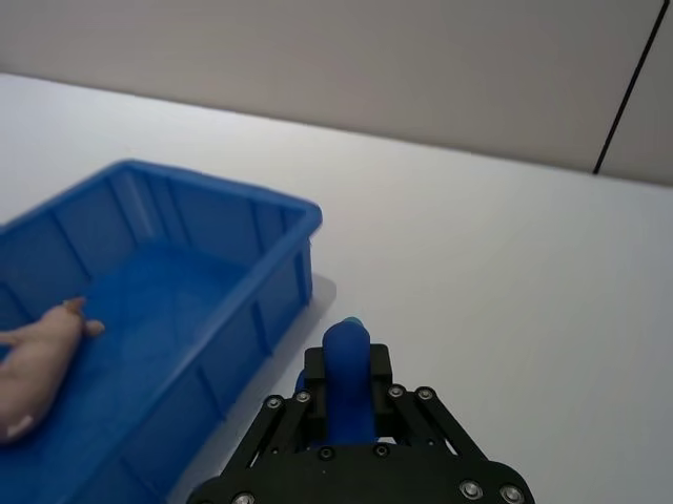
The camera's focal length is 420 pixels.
i need the depth for the surface at [72, 357]
(A) 0.916 m (B) 0.476 m (C) 0.248 m
-> (C) 0.248 m
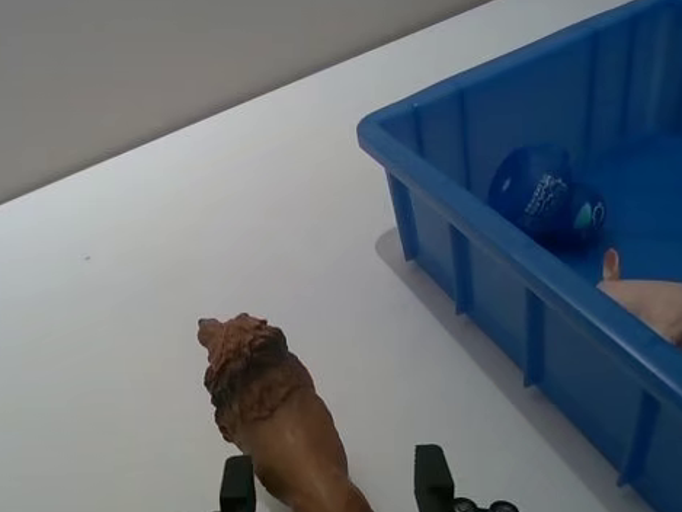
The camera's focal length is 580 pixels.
i need the depth for the brown lion doll at [288, 442]
(A) 0.671 m (B) 0.322 m (C) 0.155 m (D) 0.074 m
-> (C) 0.155 m
